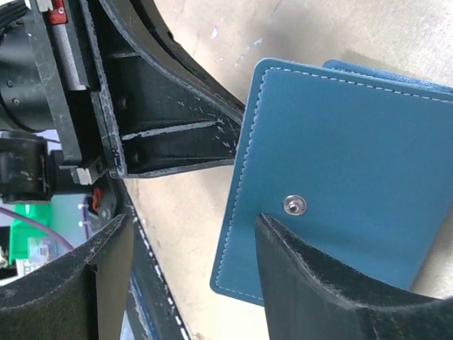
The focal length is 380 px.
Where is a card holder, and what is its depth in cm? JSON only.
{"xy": [358, 140], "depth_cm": 12.9}
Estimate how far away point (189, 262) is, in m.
0.328
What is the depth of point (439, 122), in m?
0.121
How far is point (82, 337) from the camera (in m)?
0.083
